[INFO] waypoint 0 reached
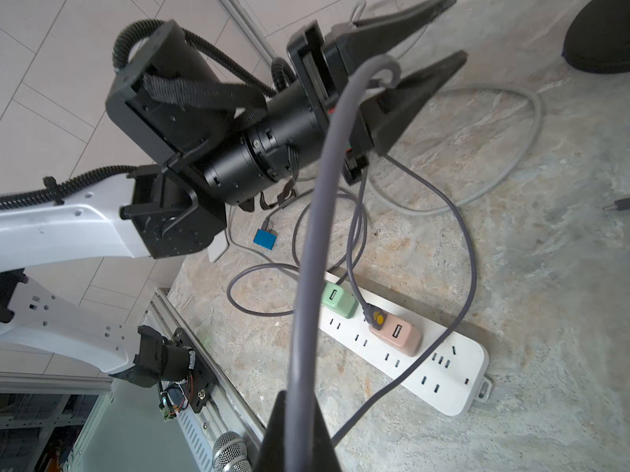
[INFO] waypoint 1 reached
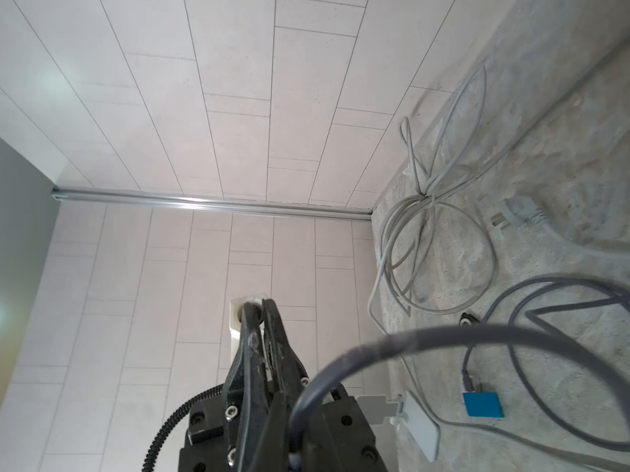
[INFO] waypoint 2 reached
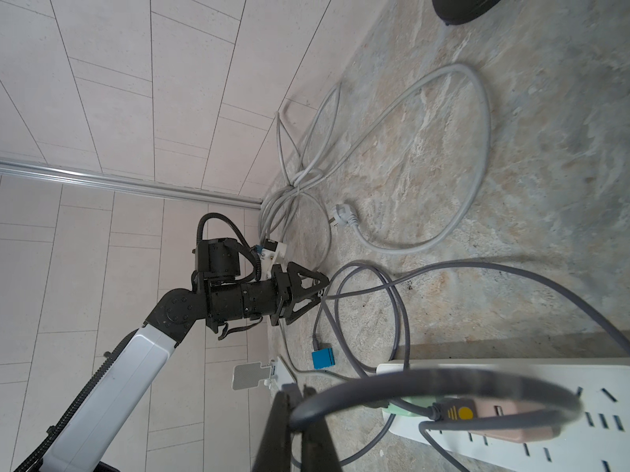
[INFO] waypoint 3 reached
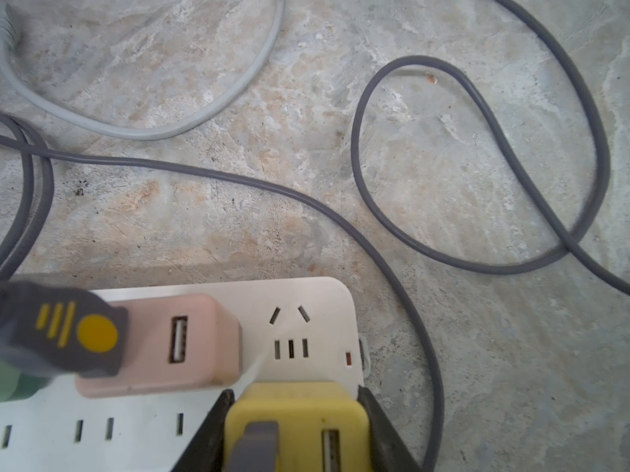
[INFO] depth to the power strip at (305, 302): 13.1 centimeters
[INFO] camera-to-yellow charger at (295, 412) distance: 7.0 centimeters
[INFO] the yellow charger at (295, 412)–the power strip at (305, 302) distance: 6.2 centimeters
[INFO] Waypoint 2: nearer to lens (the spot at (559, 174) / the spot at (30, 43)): The spot at (559, 174)
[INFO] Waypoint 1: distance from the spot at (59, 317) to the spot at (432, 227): 92.3 centimeters
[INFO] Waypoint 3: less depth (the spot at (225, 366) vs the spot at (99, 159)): The spot at (225, 366)
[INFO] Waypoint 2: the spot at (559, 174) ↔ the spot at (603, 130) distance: 3.3 centimeters
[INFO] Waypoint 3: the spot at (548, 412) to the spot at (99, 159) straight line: 29.4 centimeters
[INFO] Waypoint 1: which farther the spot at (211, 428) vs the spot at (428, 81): The spot at (428, 81)
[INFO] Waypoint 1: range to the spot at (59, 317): 62.6 centimeters
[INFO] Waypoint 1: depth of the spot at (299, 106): 53.9 centimeters
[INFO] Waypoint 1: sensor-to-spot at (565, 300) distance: 30.6 centimeters
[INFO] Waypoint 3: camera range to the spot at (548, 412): 14.5 centimeters
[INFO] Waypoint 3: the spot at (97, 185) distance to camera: 15.9 centimeters
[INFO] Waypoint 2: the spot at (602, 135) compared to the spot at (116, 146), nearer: The spot at (602, 135)
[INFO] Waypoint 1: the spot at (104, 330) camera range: 63.4 centimeters
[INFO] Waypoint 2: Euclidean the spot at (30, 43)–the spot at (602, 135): 72.6 centimeters
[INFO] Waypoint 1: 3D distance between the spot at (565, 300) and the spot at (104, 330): 89.9 centimeters
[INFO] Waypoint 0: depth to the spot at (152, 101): 15.8 centimeters
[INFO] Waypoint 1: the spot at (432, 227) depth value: 52.8 centimeters
